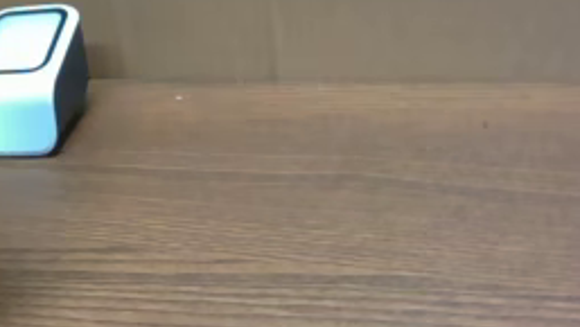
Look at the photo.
The camera is separated from the point at (359, 109) by 59.8 centimetres.
Looking through the camera, the point at (384, 264) is about 42.7 centimetres away.
Measured in 3D, the distance from the point at (481, 210) to the point at (452, 55) is 19.4 centimetres.
Straight-line distance, the point at (235, 39) to the point at (330, 100): 10.4 centimetres.
The direct distance between the point at (384, 264) and the point at (427, 75) works out to 25.3 centimetres.
